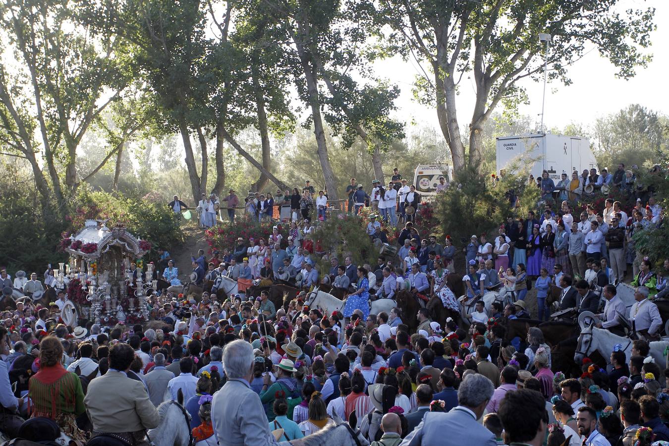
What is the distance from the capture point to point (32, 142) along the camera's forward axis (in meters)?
35.3

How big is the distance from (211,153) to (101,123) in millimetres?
38729

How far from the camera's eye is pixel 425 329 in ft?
43.2

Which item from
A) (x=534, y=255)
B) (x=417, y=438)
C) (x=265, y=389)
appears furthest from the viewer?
(x=534, y=255)

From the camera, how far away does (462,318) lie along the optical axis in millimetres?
16250

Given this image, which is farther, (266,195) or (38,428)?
(266,195)

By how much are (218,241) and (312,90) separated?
7803 mm

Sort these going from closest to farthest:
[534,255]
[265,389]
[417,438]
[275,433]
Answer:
[417,438] < [275,433] < [265,389] < [534,255]

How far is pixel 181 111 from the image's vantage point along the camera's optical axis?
3234 cm

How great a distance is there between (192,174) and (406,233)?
690 inches

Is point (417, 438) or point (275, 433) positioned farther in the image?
point (275, 433)

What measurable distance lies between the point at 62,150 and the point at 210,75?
9.68 metres

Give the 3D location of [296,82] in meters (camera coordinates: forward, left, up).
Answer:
(32.06, 1.72, 6.32)

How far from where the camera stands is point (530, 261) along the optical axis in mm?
18094

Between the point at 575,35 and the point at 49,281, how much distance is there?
21.9m

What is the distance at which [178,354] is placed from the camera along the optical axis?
9.50 m

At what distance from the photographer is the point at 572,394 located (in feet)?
24.0

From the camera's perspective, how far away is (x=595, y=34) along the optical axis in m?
28.0

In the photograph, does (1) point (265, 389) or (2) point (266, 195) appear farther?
(2) point (266, 195)

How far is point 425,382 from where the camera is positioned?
299 inches

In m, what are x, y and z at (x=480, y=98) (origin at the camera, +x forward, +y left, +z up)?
(29.80, -6.08, 5.17)

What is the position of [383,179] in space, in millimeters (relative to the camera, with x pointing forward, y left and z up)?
(32438, -2215, 1990)

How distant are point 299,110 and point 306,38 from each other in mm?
4417
